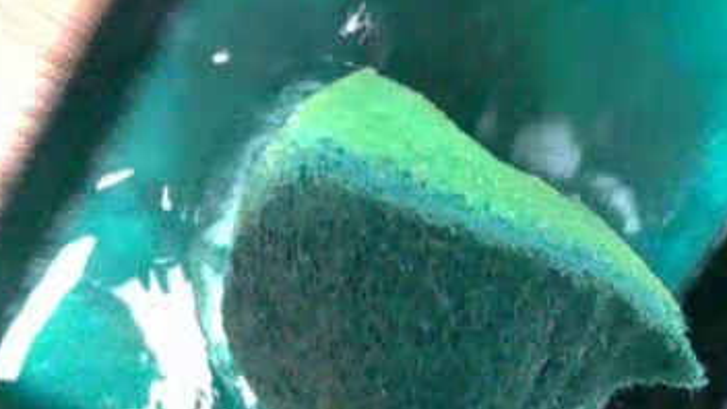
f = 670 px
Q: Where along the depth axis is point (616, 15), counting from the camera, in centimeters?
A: Depth: 19.1 centimeters.
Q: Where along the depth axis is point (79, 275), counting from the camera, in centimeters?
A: Depth: 19.9 centimeters.
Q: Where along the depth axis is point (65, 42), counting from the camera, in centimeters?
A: Depth: 19.0 centimeters.
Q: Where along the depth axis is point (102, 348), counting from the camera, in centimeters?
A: Depth: 20.3 centimeters.
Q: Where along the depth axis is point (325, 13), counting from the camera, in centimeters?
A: Depth: 18.9 centimeters.
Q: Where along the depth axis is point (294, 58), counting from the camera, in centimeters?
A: Depth: 19.1 centimeters.
